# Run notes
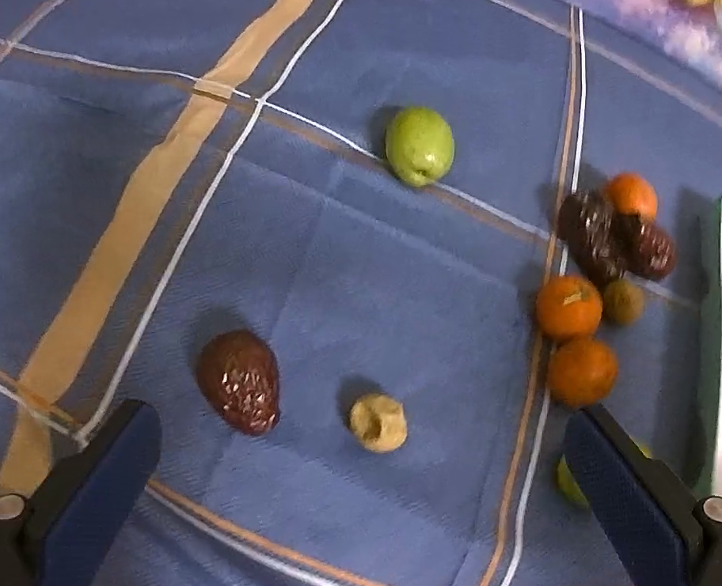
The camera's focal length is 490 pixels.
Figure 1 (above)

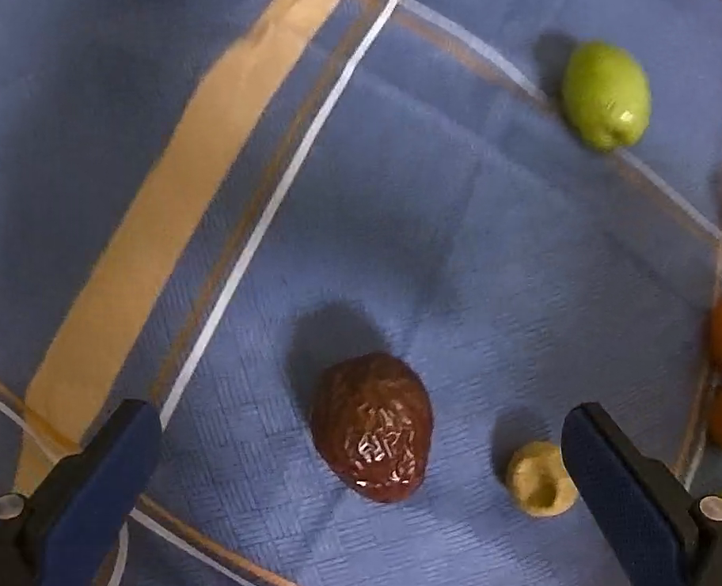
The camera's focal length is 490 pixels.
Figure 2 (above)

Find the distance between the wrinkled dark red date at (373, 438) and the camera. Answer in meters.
0.121
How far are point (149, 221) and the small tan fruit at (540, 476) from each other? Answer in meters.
0.147
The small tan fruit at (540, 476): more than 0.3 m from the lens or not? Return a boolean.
false
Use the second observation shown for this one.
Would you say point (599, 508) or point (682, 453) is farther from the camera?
point (682, 453)
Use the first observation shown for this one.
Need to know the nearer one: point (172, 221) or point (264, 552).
point (264, 552)
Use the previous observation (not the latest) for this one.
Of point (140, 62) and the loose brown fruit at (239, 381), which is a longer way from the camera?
point (140, 62)
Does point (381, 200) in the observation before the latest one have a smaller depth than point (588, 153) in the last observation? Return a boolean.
false
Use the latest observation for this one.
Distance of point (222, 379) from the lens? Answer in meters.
0.140
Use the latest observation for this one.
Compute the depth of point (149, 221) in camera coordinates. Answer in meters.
0.145
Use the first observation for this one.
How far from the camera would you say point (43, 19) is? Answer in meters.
0.270
